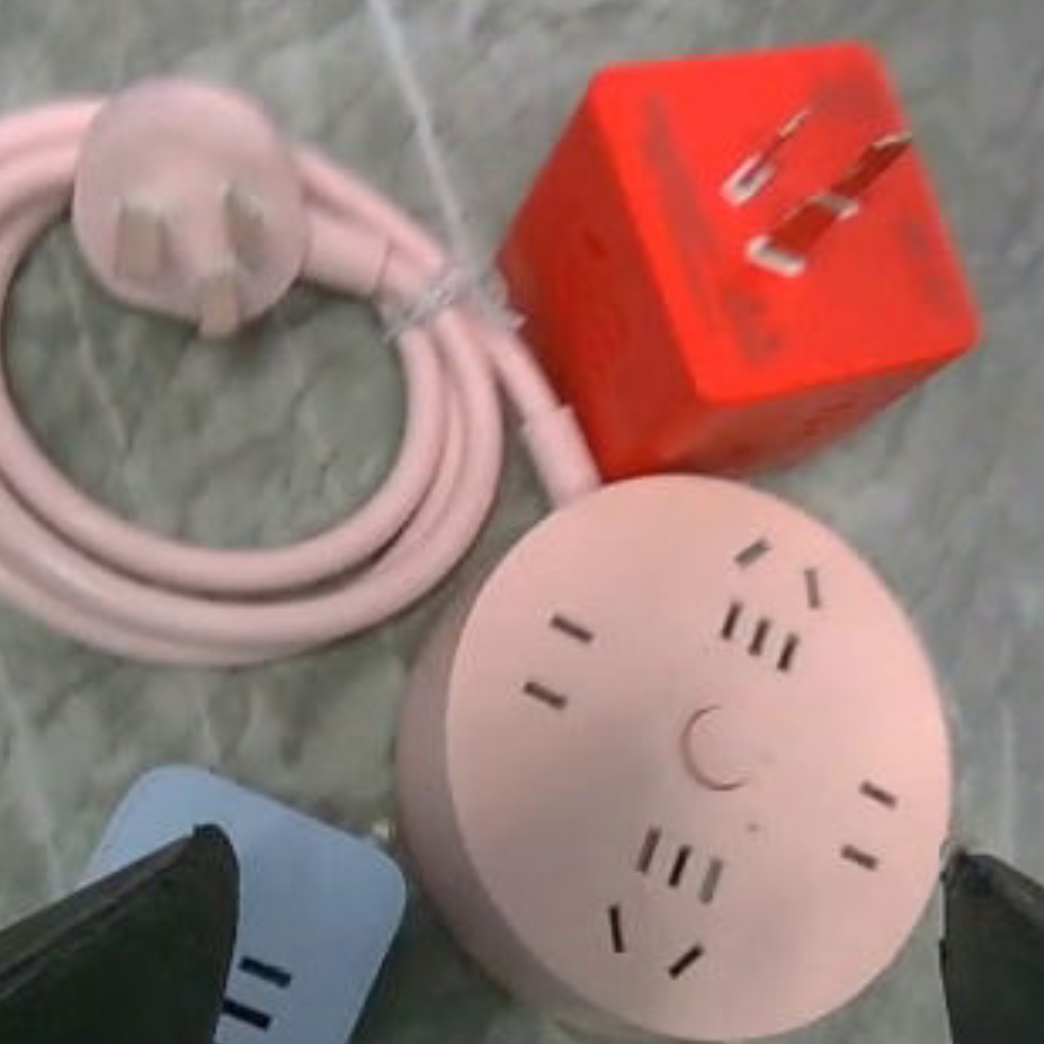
Q: After a vertical flip (top swapped with bottom), which half of the image would the plug be in, left or right?
A: right
B: left
A: A: right
Q: To set a sponge in the same half of the image as the plug, should the robot put it in the right or left half?
A: left
B: right
A: B: right
